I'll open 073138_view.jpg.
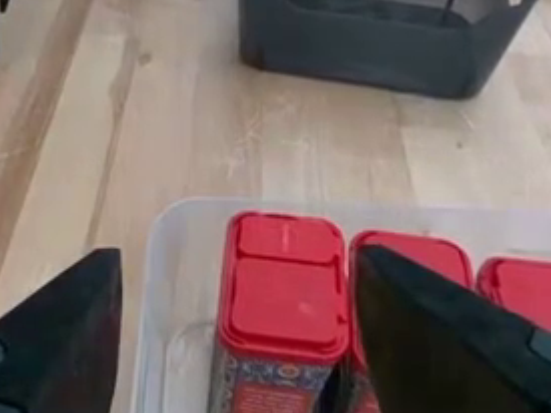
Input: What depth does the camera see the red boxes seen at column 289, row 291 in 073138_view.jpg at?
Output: 24.9 cm from the camera.
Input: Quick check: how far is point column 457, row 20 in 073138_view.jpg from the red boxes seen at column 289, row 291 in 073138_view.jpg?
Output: Just about 37.9 cm.
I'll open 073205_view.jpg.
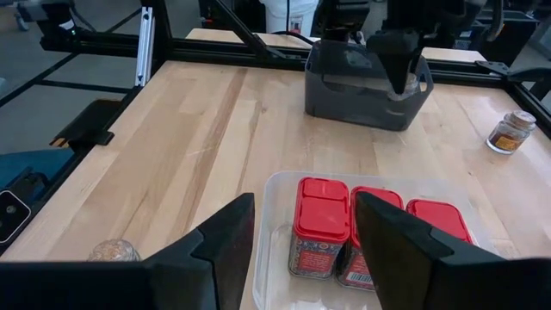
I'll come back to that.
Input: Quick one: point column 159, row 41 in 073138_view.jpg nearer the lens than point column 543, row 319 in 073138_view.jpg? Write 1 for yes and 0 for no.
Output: 0
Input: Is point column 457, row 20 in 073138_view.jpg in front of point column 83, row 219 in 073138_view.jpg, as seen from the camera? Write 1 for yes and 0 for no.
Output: 0
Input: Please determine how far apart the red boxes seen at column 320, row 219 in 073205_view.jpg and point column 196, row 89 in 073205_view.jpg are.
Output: Estimated: 39.7 cm.
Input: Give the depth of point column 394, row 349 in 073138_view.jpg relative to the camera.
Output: That's 9.4 cm.
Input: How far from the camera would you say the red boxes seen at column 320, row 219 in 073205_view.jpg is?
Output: It's about 23.7 cm away.
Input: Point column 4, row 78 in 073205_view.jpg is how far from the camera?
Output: Looks like 207.9 cm.
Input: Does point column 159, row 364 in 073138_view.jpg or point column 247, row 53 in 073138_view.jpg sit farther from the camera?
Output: That's point column 247, row 53 in 073138_view.jpg.
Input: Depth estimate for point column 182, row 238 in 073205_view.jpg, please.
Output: 6.8 cm, roughly.
